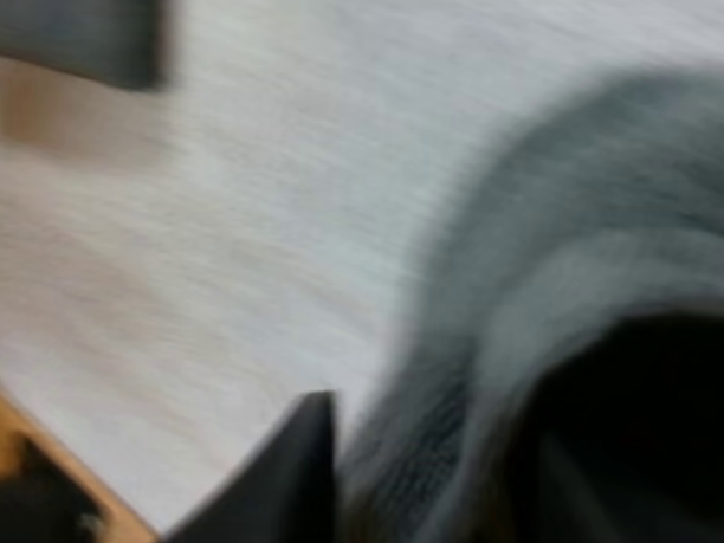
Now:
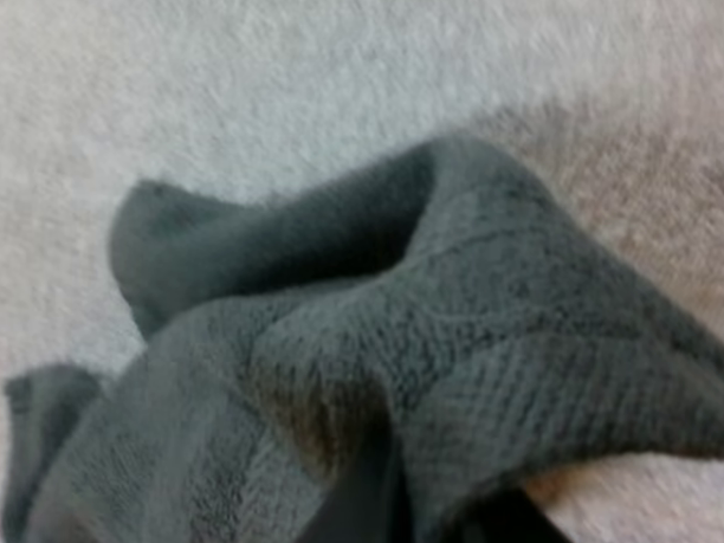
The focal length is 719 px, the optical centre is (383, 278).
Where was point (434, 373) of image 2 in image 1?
moved
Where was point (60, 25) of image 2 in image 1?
out of view
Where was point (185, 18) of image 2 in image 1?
out of view
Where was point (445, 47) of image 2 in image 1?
out of view
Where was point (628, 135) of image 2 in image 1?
out of view
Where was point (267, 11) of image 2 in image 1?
out of view
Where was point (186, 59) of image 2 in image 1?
out of view
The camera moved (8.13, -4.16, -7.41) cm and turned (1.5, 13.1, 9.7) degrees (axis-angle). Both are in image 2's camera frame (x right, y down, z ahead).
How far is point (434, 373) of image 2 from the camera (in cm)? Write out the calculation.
In image 1: it moved, so can't triangulate
Depth ~ 10.4 cm
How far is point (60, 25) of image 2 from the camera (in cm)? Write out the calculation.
In image 1: out of view, so can't triangulate
Depth ~ 30.1 cm
